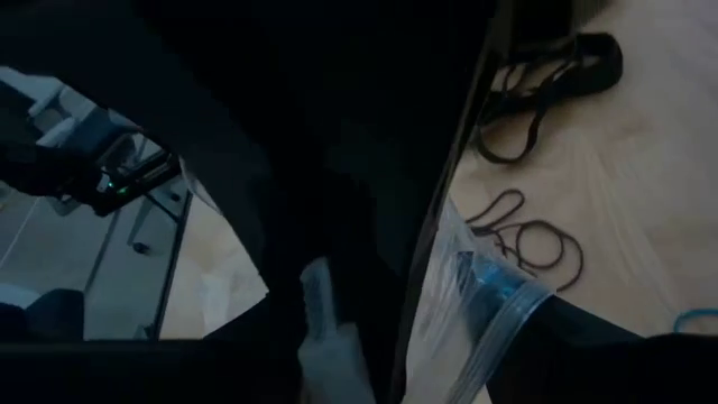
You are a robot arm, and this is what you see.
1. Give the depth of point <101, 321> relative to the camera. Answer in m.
1.756 m
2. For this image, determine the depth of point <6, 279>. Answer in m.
2.692 m
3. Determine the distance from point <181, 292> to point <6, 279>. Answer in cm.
331.2 cm
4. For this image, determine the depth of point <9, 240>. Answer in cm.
307.0 cm
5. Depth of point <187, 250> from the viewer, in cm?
51.9 cm
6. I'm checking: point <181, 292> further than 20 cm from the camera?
yes
